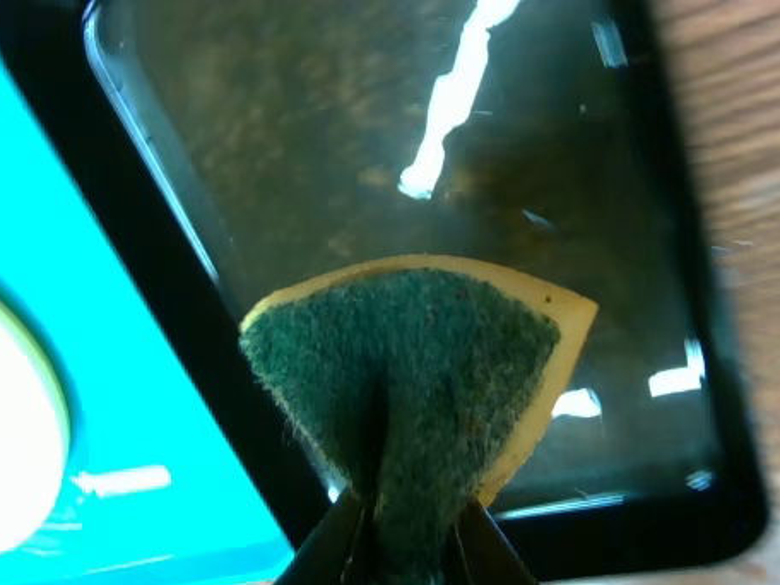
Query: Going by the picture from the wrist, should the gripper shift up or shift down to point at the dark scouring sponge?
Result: Up.
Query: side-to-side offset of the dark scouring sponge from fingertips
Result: 0.004 meters to the right.
